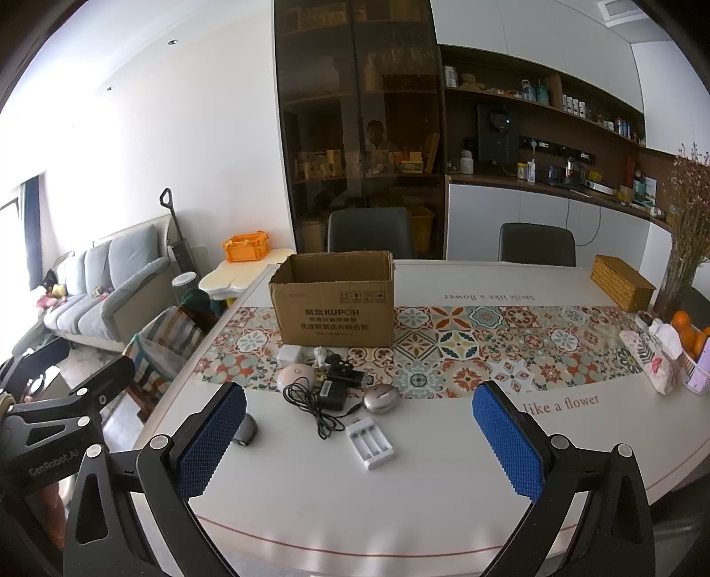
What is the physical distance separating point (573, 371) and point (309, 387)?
52.0 cm

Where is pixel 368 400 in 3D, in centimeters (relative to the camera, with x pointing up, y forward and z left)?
(-14.7, 40.9, -1.3)

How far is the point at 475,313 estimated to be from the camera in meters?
0.630

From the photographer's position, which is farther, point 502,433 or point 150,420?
point 150,420

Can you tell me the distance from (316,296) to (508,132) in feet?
5.226

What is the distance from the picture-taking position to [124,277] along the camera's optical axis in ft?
5.695

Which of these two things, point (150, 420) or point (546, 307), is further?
point (546, 307)

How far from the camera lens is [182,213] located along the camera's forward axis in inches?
71.45

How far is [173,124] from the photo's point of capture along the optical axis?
1.429 m

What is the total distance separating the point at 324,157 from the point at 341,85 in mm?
423

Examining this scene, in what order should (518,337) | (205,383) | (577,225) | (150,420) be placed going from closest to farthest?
(150,420), (205,383), (518,337), (577,225)

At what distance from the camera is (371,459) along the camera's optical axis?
32.8 centimetres

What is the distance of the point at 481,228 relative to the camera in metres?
1.237

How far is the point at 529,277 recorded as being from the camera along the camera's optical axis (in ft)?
2.551

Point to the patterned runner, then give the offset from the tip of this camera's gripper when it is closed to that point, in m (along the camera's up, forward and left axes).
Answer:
(488,346), offset (-0.049, 0.392, -0.268)

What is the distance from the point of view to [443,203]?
132.6cm

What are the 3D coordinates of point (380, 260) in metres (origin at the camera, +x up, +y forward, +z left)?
(0.098, 0.593, -0.045)

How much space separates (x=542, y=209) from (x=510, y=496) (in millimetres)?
1367

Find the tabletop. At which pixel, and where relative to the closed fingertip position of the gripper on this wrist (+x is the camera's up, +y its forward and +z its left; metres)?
[400, 497], offset (-0.210, 0.158, -0.051)
